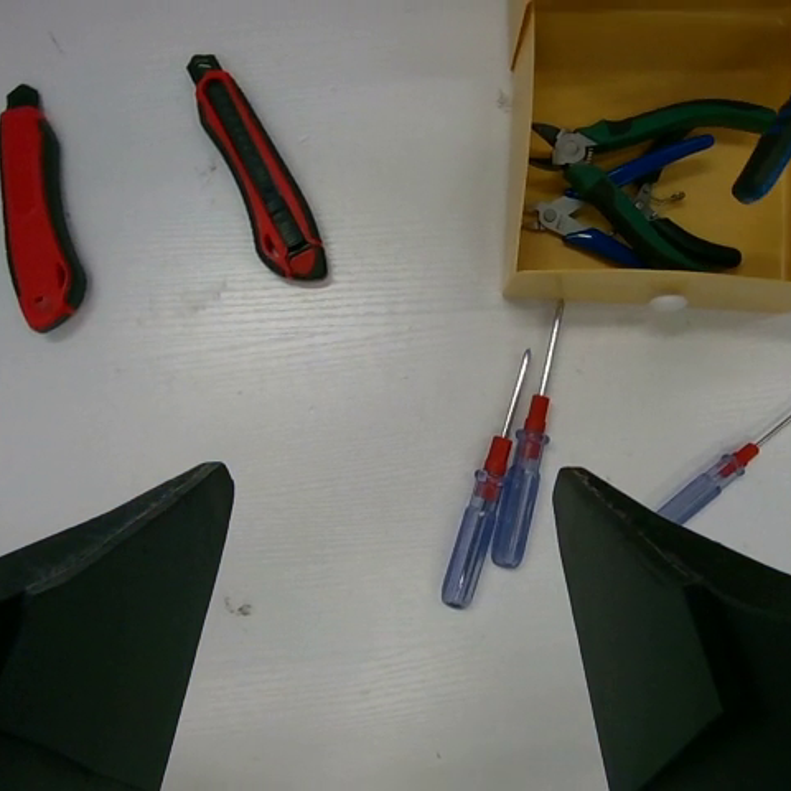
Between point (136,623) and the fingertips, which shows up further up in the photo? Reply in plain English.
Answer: The fingertips are further up in the photo.
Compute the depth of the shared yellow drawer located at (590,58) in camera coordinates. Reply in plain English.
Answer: Maybe 41.2cm.
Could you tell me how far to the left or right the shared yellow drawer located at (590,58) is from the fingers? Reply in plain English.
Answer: Best guess: 11.8cm to the right.
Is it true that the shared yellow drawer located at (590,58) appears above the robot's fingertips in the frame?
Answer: Yes.
